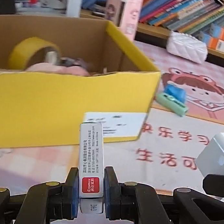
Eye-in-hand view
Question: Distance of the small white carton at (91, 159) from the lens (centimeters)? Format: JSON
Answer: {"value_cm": 13.3}

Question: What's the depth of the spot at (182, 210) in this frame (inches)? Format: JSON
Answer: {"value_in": 3.2}

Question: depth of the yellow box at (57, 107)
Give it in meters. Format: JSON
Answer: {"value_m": 0.283}

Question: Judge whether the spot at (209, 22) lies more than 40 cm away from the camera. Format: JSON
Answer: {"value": true}

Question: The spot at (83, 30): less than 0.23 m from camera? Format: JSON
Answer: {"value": false}

